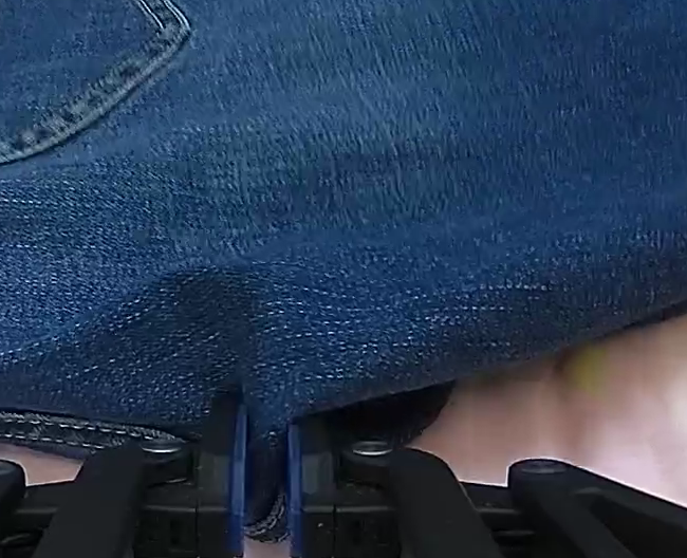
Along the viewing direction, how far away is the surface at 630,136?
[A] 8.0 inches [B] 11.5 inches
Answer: [A] 8.0 inches
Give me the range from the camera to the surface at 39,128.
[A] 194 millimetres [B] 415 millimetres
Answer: [A] 194 millimetres
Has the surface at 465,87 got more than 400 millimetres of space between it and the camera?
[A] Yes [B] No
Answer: [B] No
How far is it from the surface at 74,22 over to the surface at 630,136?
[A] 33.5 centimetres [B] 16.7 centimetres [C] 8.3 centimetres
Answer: [B] 16.7 centimetres
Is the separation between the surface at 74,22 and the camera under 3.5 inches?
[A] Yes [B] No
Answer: [B] No
